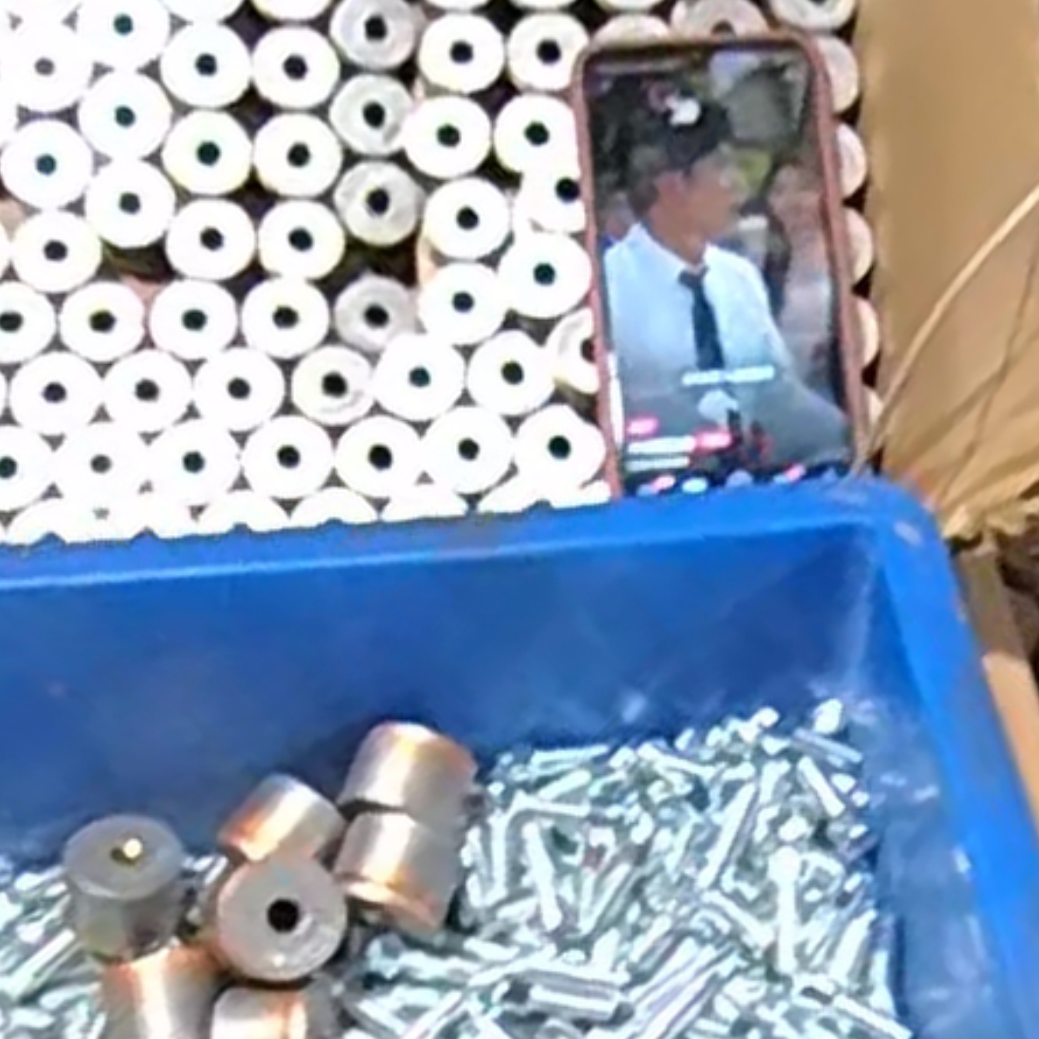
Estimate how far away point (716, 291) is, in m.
0.546
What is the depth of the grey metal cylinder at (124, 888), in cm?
43.7
